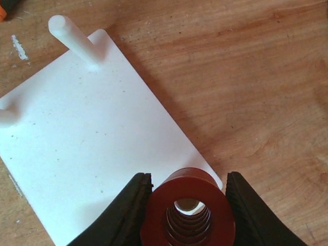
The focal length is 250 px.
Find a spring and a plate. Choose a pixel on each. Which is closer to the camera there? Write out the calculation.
Spring: pixel (177, 193), depth ≈ 8.1 cm
Plate: pixel (100, 133), depth ≈ 18.8 cm
Depths: 8.1 < 18.8
Answer: spring
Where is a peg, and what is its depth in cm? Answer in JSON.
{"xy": [74, 39], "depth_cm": 15.7}
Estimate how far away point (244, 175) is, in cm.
19.6
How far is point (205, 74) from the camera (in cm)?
21.2
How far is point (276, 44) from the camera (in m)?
0.217
